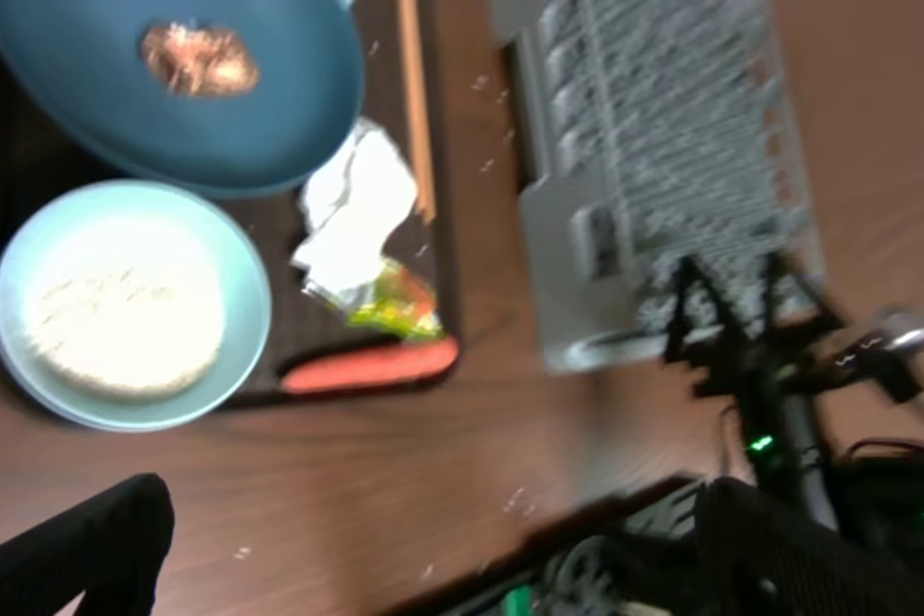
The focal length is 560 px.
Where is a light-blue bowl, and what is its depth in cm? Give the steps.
Pixel: (120, 202)
Edges: (130, 180), (130, 430)
Size in pixels = 430 − 180 = 250 px
Actual size ≈ 12.1 cm
Depth = focal length × actual size / size in pixels = 560 × 12.1 / 250 = 27.1 cm
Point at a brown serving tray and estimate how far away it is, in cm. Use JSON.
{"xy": [33, 165], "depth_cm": 28.4}
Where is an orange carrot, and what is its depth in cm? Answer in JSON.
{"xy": [406, 361], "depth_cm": 38.2}
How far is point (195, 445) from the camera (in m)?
0.313
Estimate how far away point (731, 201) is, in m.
0.667
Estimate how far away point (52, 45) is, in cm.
28.9
